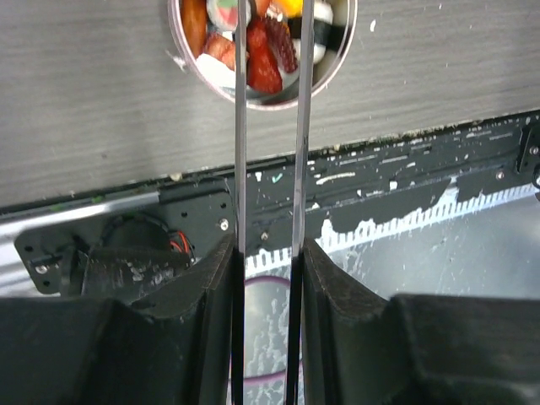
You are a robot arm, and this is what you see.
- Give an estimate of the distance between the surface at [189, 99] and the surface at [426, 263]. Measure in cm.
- About 41.0 cm, straight-line.
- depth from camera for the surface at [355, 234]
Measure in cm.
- Roughly 42.5 cm from the viewpoint.
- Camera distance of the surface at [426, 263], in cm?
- It's roughly 49.6 cm from the lens.
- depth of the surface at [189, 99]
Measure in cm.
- Looks like 29.6 cm.
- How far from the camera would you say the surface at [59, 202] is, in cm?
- Maybe 30.0 cm.
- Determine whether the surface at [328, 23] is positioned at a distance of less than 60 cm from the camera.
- Yes.
